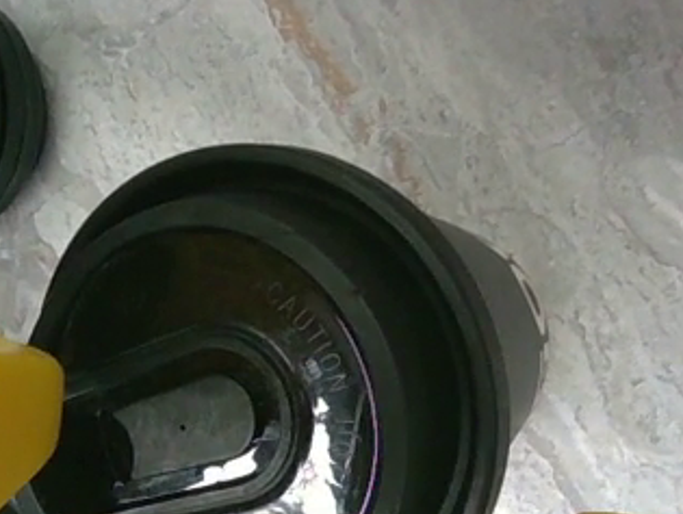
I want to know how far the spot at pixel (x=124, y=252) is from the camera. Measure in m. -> 0.140 m from the camera.
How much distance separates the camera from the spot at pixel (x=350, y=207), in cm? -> 13.8 cm or so.
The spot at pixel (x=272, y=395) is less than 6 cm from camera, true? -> Nope
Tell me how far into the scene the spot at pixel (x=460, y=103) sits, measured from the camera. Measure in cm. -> It's roughly 24.7 cm from the lens.
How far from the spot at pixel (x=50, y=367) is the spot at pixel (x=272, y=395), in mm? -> It comes to 33 mm.
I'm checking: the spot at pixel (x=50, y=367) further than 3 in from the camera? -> Yep
